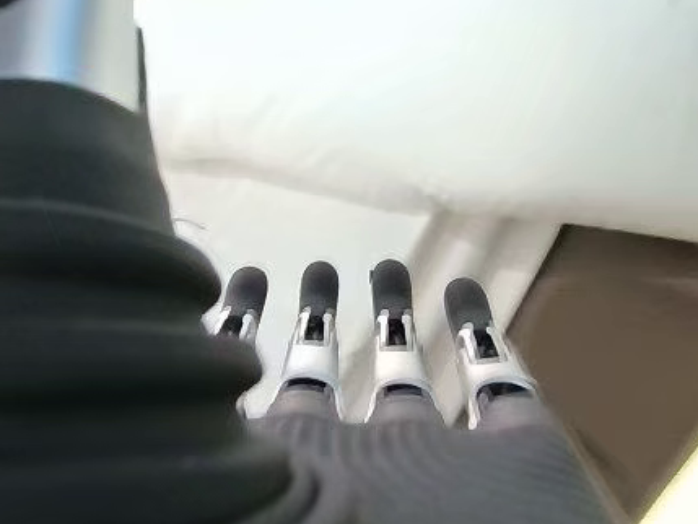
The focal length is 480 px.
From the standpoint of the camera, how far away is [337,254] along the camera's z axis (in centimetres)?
55.3

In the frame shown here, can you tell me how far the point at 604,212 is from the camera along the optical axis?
0.38 m

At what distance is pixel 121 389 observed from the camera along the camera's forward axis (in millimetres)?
50

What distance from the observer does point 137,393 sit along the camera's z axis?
51 mm

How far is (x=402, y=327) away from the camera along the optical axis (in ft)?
0.49

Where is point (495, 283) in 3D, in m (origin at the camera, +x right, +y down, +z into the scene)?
(0.148, 0.022, 0.503)

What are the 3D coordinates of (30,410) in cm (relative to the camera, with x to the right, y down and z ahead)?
(-3.0, 1.4, 4.4)

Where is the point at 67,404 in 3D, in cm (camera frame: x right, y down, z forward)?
(-2.7, 1.4, 4.6)

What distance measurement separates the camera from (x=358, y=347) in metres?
0.50

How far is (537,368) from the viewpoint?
503 millimetres

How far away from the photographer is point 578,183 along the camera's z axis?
14.53 inches

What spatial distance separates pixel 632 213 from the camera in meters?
0.37
